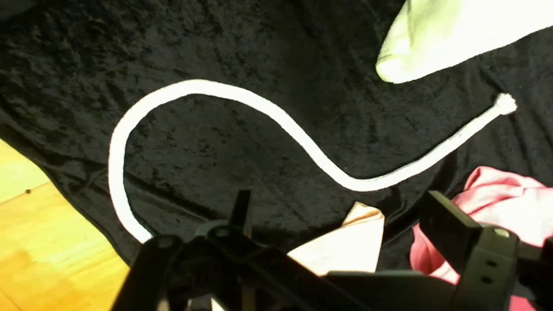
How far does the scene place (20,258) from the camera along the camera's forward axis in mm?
355

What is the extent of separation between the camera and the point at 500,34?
0.283 metres

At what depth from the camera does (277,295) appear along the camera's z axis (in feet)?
0.265

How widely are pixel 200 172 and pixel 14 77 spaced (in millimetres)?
194

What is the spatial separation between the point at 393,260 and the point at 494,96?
22.5 centimetres

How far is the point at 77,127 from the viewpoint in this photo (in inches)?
12.60

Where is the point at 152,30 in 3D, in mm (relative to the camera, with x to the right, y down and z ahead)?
(-118, -120, 299)

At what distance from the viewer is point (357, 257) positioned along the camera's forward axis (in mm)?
371

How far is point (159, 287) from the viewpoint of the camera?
8.7 cm

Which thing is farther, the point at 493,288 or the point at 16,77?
the point at 16,77

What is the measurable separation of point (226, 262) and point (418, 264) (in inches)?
14.65

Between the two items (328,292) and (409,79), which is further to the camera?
(409,79)

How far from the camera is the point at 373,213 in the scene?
0.371 metres

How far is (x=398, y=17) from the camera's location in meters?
0.315

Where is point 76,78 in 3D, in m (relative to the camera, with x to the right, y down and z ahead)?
(-0.194, -0.076, 0.306)

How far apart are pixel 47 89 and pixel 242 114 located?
0.188 m

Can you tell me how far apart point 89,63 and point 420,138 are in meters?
0.352

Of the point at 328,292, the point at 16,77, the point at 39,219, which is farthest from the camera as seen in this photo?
the point at 39,219

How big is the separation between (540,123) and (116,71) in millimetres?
466

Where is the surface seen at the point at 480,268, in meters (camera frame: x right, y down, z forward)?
(0.057, 0.031, 0.089)

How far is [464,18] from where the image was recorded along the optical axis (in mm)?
281

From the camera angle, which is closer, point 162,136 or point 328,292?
point 328,292

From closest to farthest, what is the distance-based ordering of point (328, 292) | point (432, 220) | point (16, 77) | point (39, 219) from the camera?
1. point (328, 292)
2. point (432, 220)
3. point (16, 77)
4. point (39, 219)
